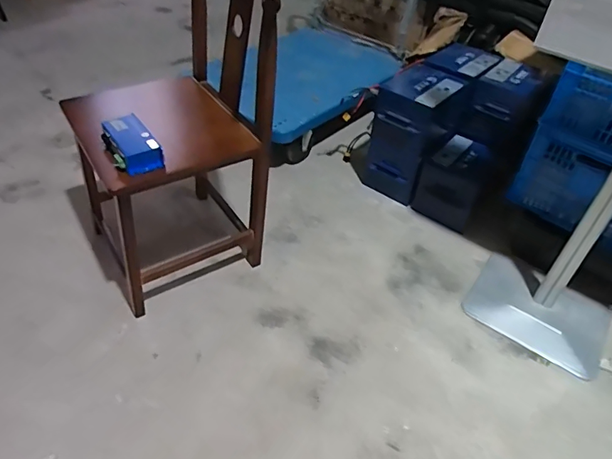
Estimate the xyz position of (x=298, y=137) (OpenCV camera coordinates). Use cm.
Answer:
(-2.5, -31.8, 160.5)

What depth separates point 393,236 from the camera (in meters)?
1.48

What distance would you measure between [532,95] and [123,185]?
124.7 centimetres

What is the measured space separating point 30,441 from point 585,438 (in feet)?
3.96

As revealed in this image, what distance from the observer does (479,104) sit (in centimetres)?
152.1

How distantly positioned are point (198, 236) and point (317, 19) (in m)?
1.42

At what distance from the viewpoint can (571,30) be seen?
888 mm

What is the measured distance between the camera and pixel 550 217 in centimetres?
133.9

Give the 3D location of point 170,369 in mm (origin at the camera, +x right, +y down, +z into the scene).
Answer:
(-313, 322, 1103)

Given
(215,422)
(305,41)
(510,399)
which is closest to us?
(215,422)

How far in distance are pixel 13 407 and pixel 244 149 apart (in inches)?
30.25

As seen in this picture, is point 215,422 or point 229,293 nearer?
point 215,422

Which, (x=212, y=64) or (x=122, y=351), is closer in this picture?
(x=122, y=351)

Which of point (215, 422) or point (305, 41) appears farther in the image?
point (305, 41)

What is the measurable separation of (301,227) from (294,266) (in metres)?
0.17

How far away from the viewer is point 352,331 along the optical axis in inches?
46.46

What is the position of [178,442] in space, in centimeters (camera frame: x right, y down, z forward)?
(-26.2, 43.4, 98.6)

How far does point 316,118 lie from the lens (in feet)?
5.25

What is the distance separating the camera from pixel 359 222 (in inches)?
58.72

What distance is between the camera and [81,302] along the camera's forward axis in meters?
1.20

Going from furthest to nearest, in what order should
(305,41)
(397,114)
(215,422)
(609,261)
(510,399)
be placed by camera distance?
1. (305,41)
2. (397,114)
3. (609,261)
4. (510,399)
5. (215,422)

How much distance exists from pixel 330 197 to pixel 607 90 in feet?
2.66

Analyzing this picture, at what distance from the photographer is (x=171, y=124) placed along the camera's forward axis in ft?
4.47
